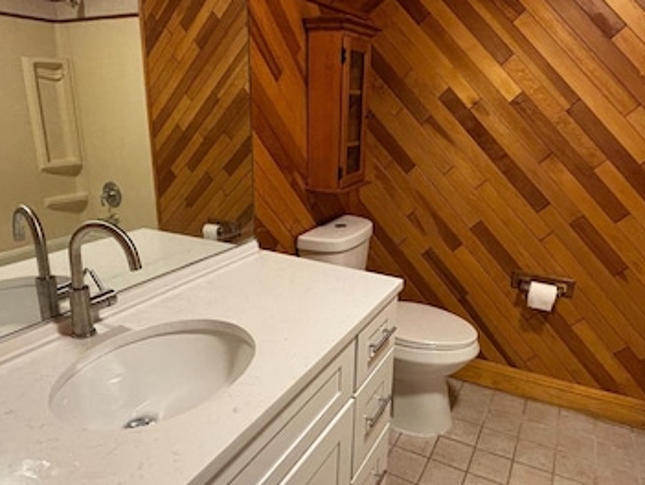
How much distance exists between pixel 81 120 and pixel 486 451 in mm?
1846

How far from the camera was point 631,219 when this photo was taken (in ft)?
6.30

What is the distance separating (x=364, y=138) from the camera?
2287 mm

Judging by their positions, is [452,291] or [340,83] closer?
[340,83]

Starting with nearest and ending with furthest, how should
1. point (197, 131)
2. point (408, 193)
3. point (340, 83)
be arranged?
point (197, 131), point (340, 83), point (408, 193)

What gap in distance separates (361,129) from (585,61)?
3.11ft

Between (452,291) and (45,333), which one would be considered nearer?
(45,333)

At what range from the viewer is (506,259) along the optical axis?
86.2 inches

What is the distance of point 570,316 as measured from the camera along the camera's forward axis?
2.12 metres

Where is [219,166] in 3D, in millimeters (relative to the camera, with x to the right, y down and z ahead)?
(-335, -255, 1628)

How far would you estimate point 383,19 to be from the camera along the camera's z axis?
219cm

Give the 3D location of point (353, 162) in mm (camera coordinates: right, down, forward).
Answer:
(147, -358, 2152)

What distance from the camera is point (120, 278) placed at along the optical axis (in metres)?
1.31

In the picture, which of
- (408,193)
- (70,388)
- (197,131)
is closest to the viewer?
(70,388)

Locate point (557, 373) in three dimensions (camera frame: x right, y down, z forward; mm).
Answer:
(1098, 608, 2207)

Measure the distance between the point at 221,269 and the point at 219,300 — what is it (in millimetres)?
249

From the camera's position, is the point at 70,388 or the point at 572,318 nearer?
the point at 70,388

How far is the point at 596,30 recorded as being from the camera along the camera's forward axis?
1.81 metres

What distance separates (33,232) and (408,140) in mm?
1656

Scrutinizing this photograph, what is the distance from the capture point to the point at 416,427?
2048mm

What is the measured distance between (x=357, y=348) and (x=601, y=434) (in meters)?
1.47

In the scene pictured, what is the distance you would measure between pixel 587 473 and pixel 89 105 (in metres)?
2.09

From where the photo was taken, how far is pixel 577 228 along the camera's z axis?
2.02 metres
